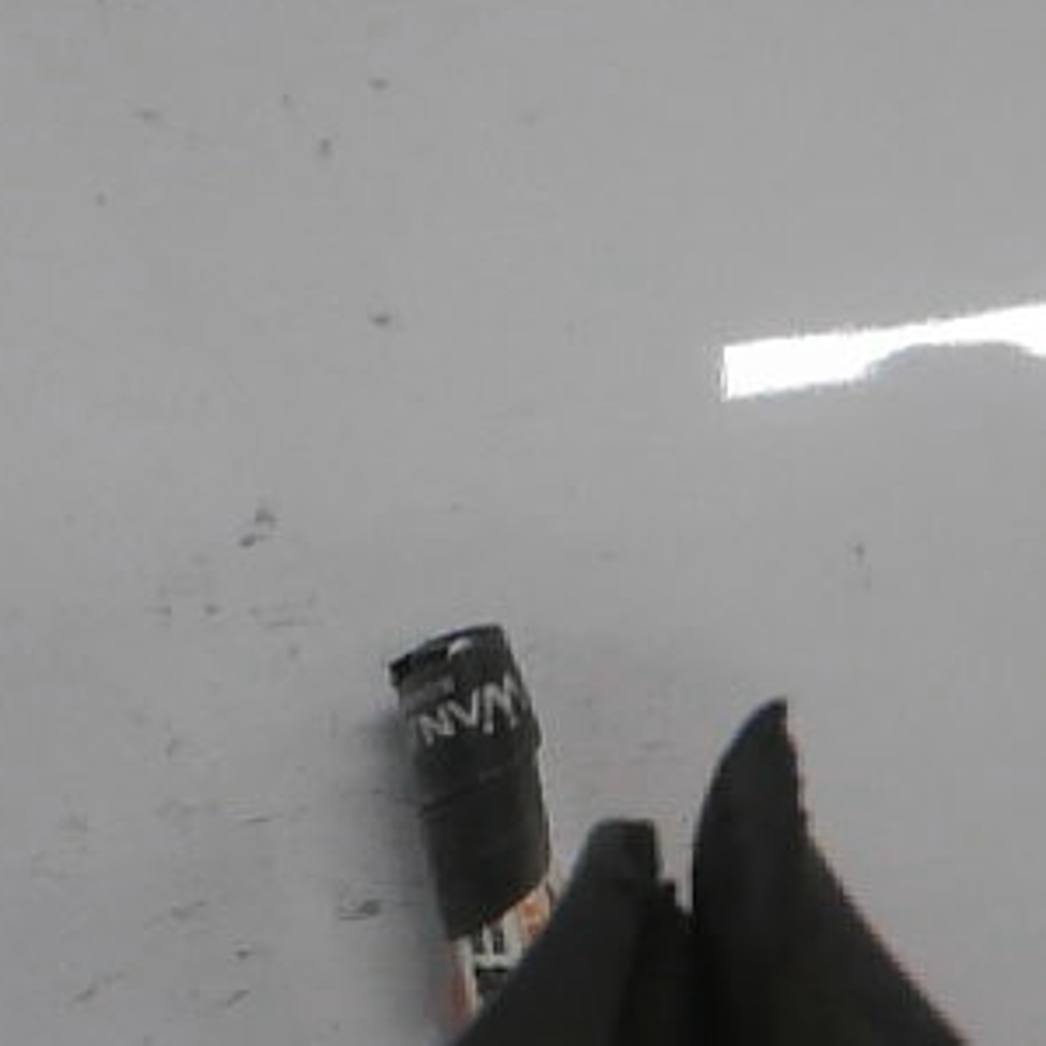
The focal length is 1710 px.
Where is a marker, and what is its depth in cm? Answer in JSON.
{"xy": [467, 704], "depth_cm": 26.3}
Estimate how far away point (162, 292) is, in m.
0.284
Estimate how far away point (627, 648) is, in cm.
29.2
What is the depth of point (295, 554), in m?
0.288
